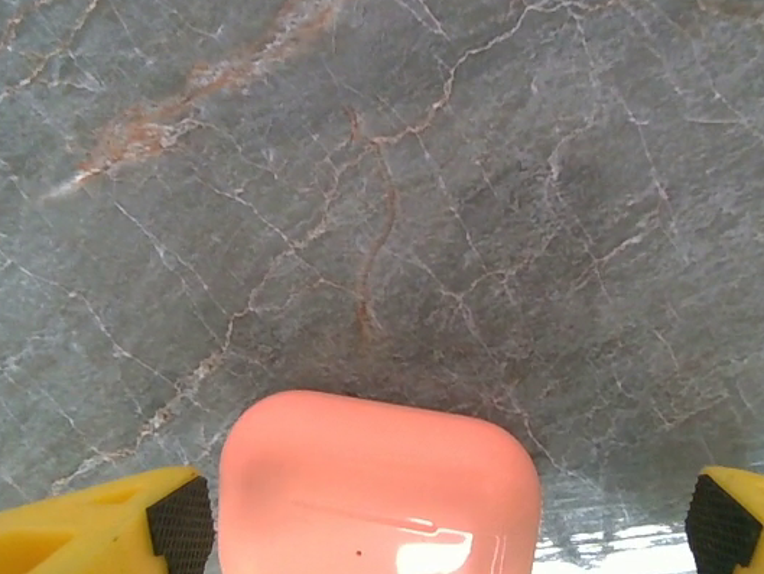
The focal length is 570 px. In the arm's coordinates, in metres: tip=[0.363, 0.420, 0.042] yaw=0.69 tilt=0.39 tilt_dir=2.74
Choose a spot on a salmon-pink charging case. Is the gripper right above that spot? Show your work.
Salmon-pink charging case: pixel (380, 509)
Going straight down, the gripper lands at: (450, 487)
Gap right in the picture: about -0.012 m
Gap up in the picture: about -0.005 m
Picture right, in the arm's axes = (cos(yaw), sin(yaw)) = (cos(0.69), sin(0.69)) = (0.771, 0.637)
Picture up, in the arm's axes = (-sin(yaw), cos(yaw)) = (-0.637, 0.771)
Move = gap right * picture right + gap up * picture up = -0.012 * (0.771, 0.637) + (-0.005) * (-0.637, 0.771) = (-0.006, -0.011) m
Target = tip + move = (0.363, 0.420) + (-0.006, -0.011) = (0.357, 0.409) m
Length of the move = sqrt((-0.006)^2 + (-0.011)^2) = 0.013 m
Lined up (within 0.02 m)? 0.013 < 0.02, so yes
